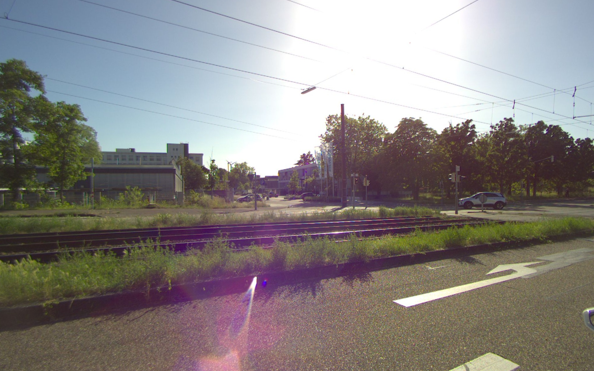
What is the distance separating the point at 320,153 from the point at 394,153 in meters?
15.1

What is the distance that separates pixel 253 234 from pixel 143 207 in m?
15.4

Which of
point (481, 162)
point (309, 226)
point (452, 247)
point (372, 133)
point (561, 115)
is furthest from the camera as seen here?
point (372, 133)

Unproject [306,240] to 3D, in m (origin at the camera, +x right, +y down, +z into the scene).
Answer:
(0.27, 1.58, 9.29)

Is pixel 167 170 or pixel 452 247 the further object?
pixel 167 170

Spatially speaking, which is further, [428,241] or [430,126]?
[430,126]

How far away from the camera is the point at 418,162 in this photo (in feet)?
148

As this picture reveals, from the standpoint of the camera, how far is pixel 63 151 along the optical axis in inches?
899

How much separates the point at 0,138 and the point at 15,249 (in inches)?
822

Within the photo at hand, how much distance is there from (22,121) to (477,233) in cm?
2840

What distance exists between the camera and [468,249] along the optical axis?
25.2ft

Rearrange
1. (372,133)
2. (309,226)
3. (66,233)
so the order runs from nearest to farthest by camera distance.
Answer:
(66,233) < (309,226) < (372,133)

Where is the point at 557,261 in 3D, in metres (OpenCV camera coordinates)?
(5.53, 1.55, 6.58)

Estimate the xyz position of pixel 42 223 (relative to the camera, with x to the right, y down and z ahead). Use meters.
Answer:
(-8.20, 1.20, 10.02)

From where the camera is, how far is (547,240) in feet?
30.3

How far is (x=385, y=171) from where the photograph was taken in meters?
48.3

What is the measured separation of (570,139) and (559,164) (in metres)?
25.2

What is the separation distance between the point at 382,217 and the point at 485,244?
8965 mm

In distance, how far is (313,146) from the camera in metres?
59.8

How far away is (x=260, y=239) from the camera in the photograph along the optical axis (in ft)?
29.6

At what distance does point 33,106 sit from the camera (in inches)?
860

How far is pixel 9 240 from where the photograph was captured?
851cm

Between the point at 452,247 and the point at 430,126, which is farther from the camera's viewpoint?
the point at 430,126
